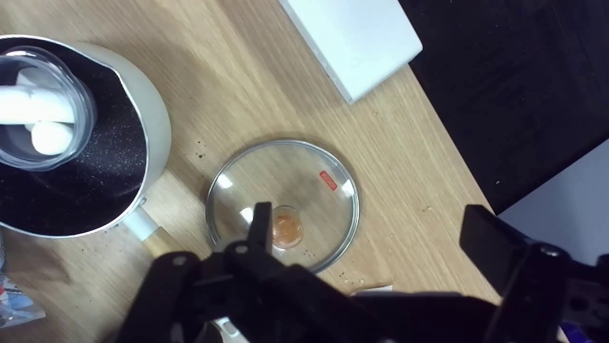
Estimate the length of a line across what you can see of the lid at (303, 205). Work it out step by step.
Physical size ≈ 16.9 cm
Endpoints: (214, 179), (357, 221)
Size in the image = √((357 − 214)² + (221 − 179)²) = 149 px
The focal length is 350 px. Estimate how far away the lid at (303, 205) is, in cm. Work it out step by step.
Distance = focal length × physical size ÷ size in the image = 350 × 16.9 ÷ 149 = 39.7 cm
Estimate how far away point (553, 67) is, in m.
1.223
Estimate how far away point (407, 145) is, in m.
0.390
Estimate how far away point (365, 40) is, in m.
0.296
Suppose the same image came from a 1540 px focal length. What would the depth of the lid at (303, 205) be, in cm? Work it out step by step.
Distance = focal length × physical size ÷ size in the image = 1540 × 16.9 ÷ 149 = 174.7 cm
